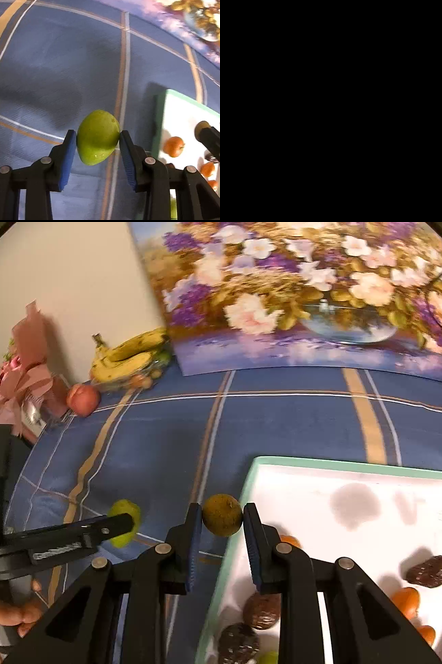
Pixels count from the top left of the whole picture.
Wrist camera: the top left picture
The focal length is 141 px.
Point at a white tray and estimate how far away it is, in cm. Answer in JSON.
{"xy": [159, 118], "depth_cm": 19.8}
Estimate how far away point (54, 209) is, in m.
0.132
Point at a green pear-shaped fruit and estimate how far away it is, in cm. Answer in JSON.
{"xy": [98, 137], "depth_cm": 11.2}
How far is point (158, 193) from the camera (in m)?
0.051
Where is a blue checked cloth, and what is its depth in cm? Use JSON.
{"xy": [25, 72], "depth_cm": 17.4}
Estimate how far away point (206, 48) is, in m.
0.320
